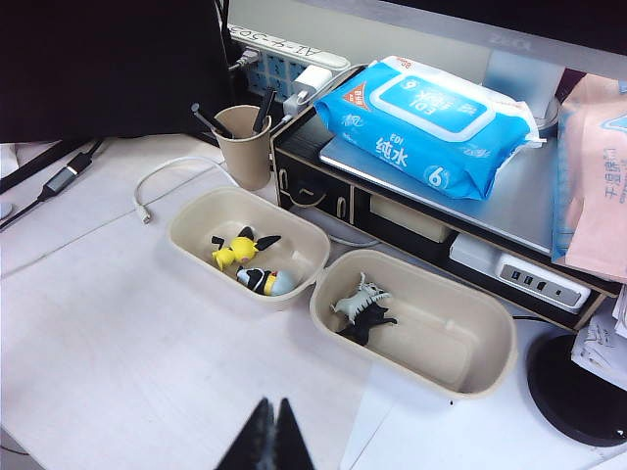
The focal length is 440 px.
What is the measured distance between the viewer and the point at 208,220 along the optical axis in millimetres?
552

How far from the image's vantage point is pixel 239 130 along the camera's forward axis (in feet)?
1.971

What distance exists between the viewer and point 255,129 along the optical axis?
57.6 centimetres

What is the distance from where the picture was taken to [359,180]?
0.459 m

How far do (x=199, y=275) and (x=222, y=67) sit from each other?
0.257 meters

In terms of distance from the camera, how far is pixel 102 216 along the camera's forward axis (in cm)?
59.0

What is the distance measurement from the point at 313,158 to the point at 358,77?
4.00 inches

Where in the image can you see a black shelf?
(410, 219)

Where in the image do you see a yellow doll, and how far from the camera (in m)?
(235, 254), 0.508 m

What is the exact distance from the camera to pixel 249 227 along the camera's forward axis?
561mm

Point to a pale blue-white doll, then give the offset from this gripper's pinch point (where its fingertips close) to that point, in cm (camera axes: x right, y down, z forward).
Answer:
[271, 281], offset (-4.0, 1.3, 36.8)

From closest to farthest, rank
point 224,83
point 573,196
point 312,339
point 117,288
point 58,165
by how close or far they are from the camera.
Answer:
point 573,196 → point 312,339 → point 117,288 → point 224,83 → point 58,165

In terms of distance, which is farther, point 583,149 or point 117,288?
point 117,288

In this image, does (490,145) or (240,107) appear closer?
(490,145)

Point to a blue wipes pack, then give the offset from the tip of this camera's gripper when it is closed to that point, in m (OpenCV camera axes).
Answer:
(430, 122), offset (0.116, -0.144, 0.335)

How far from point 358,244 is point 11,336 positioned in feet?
1.285

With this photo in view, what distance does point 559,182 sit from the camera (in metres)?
0.393

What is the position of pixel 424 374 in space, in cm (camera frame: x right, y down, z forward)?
(10.2, 13.7, 43.4)

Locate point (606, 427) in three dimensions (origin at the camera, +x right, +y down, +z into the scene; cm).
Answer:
(24.7, 16.6, 38.2)

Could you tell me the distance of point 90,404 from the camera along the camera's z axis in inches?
16.61

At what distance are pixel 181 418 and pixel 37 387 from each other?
0.151m

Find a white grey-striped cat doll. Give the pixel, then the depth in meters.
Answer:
(357,302), 0.462 meters

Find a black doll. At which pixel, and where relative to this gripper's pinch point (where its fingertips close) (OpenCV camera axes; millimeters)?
[366,329], offset (58, 61, 358)
